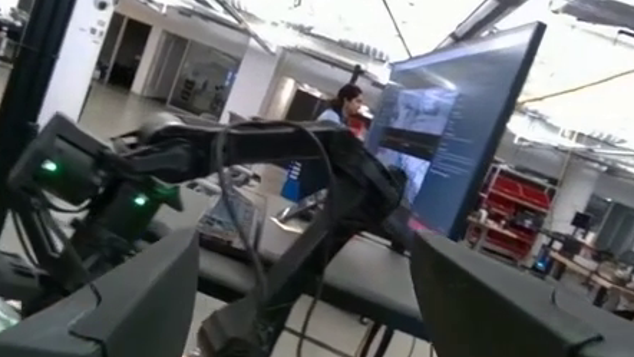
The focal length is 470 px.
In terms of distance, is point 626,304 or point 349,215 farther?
point 626,304

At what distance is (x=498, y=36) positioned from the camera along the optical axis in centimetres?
85.6

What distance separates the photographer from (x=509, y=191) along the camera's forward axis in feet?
16.485

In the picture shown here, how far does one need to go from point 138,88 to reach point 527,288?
523.8 cm

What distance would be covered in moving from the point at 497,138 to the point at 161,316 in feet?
2.495

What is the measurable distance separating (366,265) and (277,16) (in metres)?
4.051

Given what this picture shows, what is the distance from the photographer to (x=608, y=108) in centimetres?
461.9

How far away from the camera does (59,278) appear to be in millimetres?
398

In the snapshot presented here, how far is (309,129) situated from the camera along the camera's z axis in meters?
0.499

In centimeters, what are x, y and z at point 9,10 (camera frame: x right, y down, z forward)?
(-334.6, -183.0, 465.3)

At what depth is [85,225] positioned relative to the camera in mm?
411

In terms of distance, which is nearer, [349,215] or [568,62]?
[349,215]

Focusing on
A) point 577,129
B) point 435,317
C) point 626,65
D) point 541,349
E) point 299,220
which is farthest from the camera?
point 577,129

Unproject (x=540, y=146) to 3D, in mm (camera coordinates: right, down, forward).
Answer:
(2210, -320, 4929)

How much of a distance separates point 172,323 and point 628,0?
13.330 feet

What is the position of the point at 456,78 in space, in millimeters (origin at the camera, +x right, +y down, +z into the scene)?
(274, -200, 957)

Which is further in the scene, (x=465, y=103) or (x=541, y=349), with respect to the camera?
(x=465, y=103)

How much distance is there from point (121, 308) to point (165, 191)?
395 millimetres

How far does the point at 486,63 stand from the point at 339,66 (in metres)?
4.154

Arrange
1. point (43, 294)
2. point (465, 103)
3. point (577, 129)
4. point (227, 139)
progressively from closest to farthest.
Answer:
point (43, 294), point (227, 139), point (465, 103), point (577, 129)

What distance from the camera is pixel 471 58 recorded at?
3.037ft

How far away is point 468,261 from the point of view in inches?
3.51

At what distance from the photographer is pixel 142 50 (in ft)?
15.607
